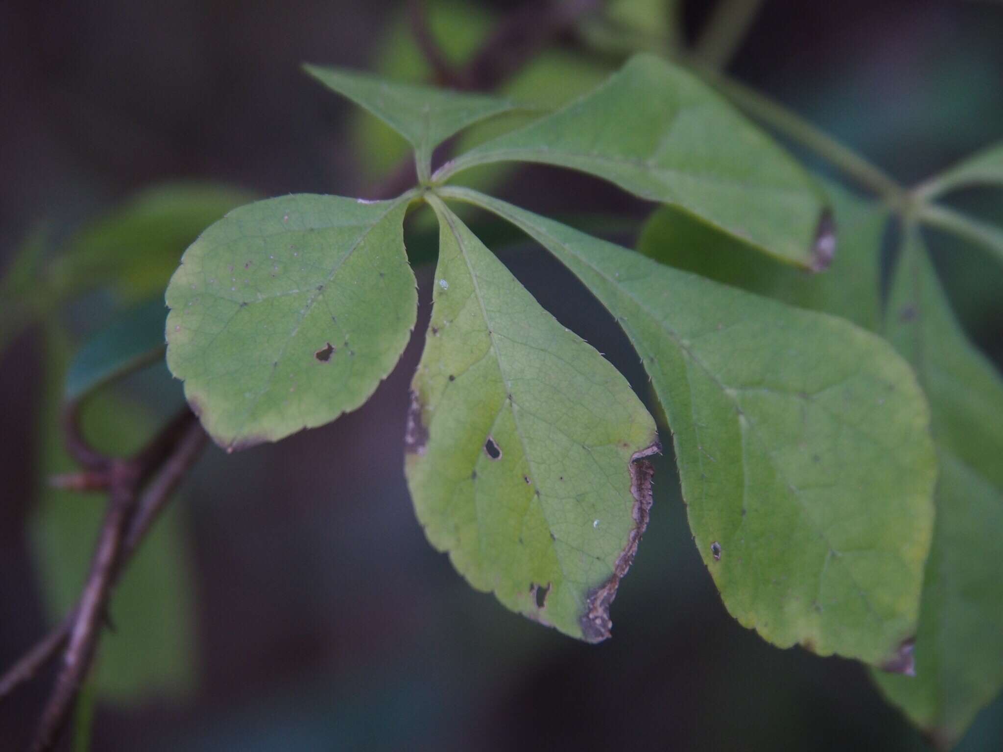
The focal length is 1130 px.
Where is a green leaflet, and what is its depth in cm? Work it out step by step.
Position in the image: (776, 449)
Edges: (460, 189), (913, 634)
Size in the image = sqrt((913 - 460)^2 + (634 - 189)^2) = 635 px
Real size: about 4.9 cm
Distance from the camera = focal length * real size / size in the image = 1130 * 4.9 / 635 = 8.7 cm
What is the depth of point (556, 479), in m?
0.079
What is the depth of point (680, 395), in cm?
8.5
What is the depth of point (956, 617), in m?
0.101
